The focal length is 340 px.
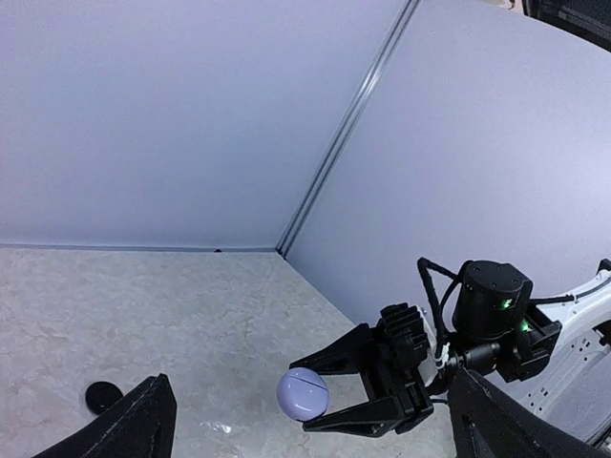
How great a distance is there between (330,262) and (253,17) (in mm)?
670

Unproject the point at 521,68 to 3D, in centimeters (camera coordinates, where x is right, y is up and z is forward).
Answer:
(52.5, 39.5, 64.1)

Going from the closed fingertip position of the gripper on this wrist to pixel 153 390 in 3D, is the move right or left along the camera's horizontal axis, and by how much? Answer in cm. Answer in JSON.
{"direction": "left", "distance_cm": 4.6}

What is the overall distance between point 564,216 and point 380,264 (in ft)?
1.58

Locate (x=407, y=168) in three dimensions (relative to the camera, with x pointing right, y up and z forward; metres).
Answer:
(0.259, 0.158, 0.833)

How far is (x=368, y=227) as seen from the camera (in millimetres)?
894

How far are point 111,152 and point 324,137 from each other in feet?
1.86

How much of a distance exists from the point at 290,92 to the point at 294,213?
0.38 metres

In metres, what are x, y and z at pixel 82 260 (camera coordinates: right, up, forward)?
(-0.411, -0.057, 0.524)

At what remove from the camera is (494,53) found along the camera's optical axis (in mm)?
682

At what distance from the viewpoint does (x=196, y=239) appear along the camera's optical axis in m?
0.80

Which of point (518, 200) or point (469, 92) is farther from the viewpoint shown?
point (469, 92)

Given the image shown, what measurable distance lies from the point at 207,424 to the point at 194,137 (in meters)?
0.53

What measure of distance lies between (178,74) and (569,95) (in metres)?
0.85

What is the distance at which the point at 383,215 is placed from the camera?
0.87 m

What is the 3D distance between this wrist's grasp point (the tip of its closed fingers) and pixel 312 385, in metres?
0.19

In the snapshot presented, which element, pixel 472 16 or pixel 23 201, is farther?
pixel 472 16

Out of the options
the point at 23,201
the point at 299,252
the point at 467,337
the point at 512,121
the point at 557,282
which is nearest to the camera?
the point at 467,337

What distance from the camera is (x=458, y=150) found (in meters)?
0.75

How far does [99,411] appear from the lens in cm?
30.0

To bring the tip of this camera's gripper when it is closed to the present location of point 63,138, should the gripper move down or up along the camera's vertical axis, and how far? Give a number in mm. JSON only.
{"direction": "up", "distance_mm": 206}

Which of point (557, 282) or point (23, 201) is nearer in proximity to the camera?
point (23, 201)

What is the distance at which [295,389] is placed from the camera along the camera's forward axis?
9.97 inches

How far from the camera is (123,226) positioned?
63.8cm

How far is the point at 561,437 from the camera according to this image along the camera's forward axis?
0.163ft

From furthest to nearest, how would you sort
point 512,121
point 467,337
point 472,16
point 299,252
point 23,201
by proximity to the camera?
1. point 299,252
2. point 472,16
3. point 512,121
4. point 23,201
5. point 467,337

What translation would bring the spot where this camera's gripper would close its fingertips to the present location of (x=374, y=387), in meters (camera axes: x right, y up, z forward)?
(0.059, -0.090, 0.180)
